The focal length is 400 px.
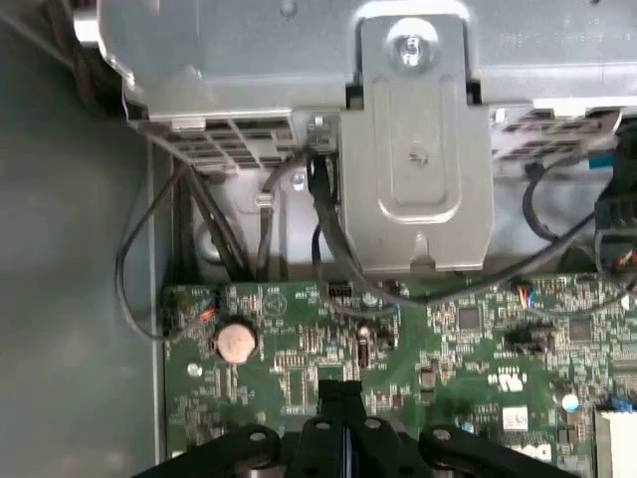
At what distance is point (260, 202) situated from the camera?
22.2 cm

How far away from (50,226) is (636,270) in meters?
0.26

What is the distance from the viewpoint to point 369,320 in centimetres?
20.8

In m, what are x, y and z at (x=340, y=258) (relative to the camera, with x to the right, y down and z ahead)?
(0.009, 0.005, 0.139)

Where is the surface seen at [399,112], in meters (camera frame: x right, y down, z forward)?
(0.027, -0.043, 0.128)

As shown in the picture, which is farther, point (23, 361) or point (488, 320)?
point (488, 320)

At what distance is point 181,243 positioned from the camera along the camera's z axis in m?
0.22

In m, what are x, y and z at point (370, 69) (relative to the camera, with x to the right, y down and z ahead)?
(0.018, -0.057, 0.128)

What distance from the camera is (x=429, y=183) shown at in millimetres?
127

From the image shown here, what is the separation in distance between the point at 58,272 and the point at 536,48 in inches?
7.01

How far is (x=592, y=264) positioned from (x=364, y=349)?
0.14 m

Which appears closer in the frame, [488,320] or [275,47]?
[275,47]

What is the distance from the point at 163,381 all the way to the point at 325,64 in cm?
17.7

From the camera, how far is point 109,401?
163 mm

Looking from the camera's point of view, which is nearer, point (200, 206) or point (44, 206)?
point (44, 206)

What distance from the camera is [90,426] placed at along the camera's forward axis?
149 mm

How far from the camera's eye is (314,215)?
224 mm

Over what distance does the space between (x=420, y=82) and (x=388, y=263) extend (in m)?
0.06

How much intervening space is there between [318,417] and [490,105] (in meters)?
0.11

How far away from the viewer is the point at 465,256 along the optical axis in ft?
0.42

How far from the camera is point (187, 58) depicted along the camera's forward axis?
12.3 cm
